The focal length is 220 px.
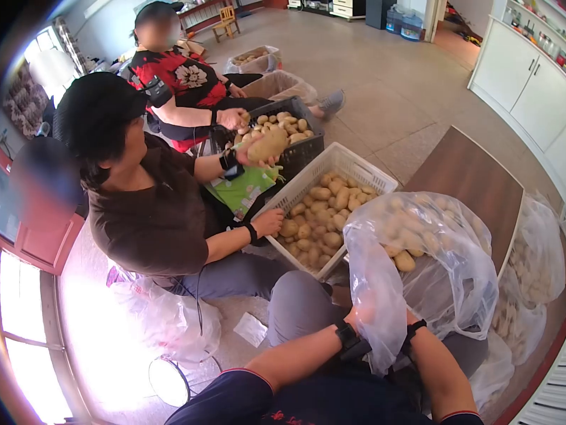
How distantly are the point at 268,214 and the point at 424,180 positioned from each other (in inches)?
24.44

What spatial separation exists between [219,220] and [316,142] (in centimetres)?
51.3

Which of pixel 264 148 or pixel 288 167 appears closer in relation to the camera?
pixel 264 148

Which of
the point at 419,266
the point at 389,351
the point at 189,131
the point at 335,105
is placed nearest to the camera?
the point at 389,351

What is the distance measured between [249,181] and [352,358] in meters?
0.62

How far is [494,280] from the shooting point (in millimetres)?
378

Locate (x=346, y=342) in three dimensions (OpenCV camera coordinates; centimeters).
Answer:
(12.9, 27.8, 39.3)

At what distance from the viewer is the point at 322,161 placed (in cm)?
87.8

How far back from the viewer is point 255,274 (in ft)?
1.81

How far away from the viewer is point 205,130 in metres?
1.25

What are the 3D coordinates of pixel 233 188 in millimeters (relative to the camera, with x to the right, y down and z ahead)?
(-173, -84, 750)

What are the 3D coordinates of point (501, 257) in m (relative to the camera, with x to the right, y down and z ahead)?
(0.865, 0.172, 0.522)

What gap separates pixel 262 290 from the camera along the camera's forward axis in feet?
1.78

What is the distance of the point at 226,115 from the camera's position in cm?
87.5

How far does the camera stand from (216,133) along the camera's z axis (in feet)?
3.38

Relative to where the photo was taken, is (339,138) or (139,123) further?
(339,138)

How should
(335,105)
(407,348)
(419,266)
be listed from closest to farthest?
(407,348) < (419,266) < (335,105)

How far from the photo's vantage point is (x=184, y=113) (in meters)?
0.80

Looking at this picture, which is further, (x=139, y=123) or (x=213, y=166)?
(x=213, y=166)

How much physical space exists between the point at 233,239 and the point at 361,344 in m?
0.42

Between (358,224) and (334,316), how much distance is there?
252mm

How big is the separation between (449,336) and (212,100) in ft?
4.40

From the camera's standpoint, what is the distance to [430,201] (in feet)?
2.03
